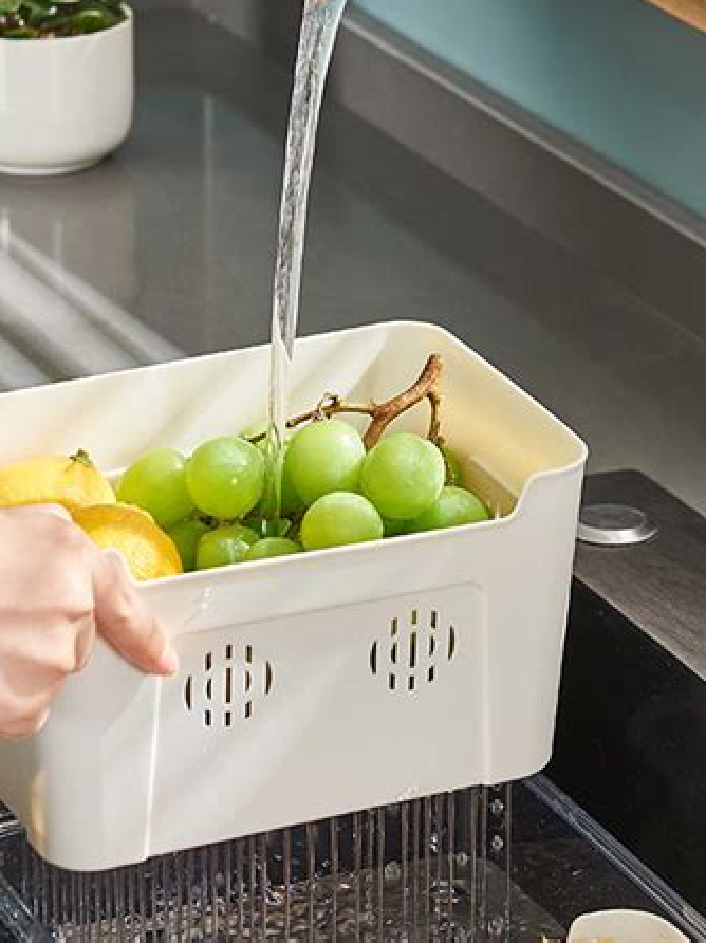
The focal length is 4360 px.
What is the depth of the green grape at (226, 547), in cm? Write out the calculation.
Edges: (196, 549), (258, 538)
Physical size: about 2.2 cm
Size in pixels = sqrt((258 - 196)^2 + (549 - 538)^2) = 63 px
Distance from the camera = focal length * physical size / size in pixels = 4360 * 2.2 / 63 = 152.3 cm
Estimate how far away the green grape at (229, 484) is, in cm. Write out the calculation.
Edges: (224, 437), (224, 521)
Physical size: about 2.9 cm
Size in pixels = 521 - 437 = 84 px
Distance from the camera = focal length * physical size / size in pixels = 4360 * 2.9 / 84 = 150.5 cm
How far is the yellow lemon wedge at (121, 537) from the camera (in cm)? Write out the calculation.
Edges: (94, 505), (174, 576)
Physical size: about 3.6 cm
Size in pixels = sqrt((174 - 94)^2 + (576 - 505)^2) = 107 px
Distance from the camera = focal length * physical size / size in pixels = 4360 * 3.6 / 107 = 146.7 cm
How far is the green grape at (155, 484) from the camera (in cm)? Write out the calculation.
Edges: (167, 448), (167, 530)
Physical size: about 2.9 cm
Size in pixels = 530 - 448 = 82 px
Distance from the camera = focal length * physical size / size in pixels = 4360 * 2.9 / 82 = 154.2 cm
